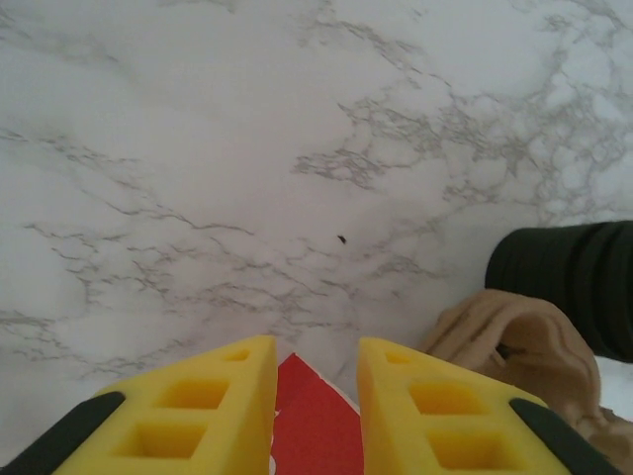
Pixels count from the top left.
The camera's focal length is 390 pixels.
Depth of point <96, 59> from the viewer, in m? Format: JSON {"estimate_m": 0.217}
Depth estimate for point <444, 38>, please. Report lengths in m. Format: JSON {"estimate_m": 0.290}
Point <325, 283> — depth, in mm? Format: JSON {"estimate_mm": 262}
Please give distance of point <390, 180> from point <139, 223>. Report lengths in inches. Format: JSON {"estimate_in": 6.6}
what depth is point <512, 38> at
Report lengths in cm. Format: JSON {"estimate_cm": 31.2}
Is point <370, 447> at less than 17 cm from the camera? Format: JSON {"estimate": true}
